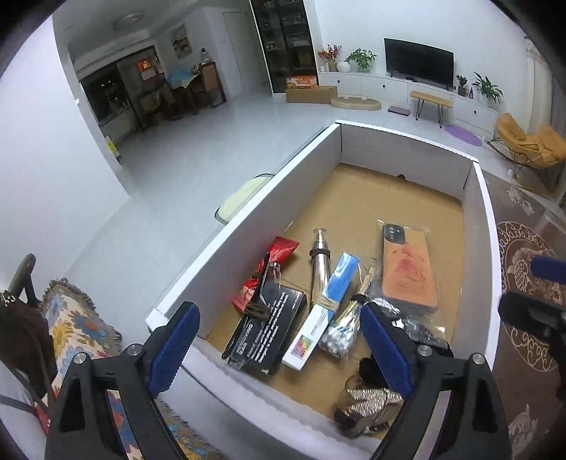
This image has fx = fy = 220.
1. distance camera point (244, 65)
3.178 meters
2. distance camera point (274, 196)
0.284 meters
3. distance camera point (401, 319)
0.170 meters
